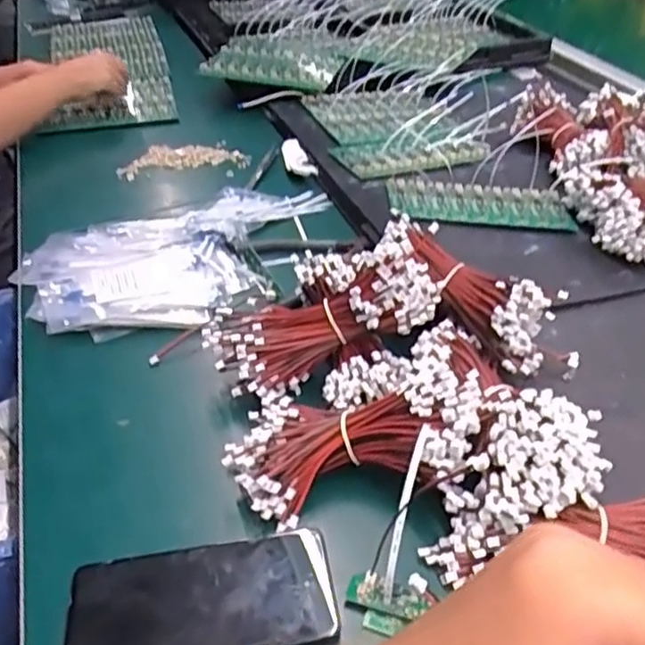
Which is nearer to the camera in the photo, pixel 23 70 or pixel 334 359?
pixel 334 359

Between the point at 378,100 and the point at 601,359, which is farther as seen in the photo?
the point at 378,100

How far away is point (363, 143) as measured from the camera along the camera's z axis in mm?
795

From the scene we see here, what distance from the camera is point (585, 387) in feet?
1.68

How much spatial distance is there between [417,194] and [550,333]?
0.718 feet

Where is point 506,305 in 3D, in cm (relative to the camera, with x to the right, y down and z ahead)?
(14.0, -1.3, 49.1)

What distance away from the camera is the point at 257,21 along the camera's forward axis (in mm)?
1112

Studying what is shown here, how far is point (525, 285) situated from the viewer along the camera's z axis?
48.6 cm

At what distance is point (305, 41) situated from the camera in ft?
3.60

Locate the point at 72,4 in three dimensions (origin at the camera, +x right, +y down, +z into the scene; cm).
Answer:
(-49.0, -62.3, 126.6)

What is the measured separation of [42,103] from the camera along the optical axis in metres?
0.90

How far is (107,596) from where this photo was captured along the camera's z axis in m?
0.38

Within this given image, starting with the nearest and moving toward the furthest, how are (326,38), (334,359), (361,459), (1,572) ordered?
(361,459) → (334,359) → (1,572) → (326,38)

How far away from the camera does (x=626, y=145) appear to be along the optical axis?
0.71 meters

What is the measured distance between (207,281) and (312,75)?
1.504 feet

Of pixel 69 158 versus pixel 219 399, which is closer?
pixel 219 399

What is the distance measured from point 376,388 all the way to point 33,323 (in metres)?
0.30

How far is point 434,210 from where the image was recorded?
67.5cm

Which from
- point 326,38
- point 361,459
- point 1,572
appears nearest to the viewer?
point 361,459

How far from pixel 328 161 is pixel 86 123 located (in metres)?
0.34

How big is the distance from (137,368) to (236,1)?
3.233ft

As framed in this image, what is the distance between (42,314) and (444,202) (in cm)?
41.3

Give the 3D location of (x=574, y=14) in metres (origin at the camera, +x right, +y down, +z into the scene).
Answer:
(0.643, -0.784, 1.643)
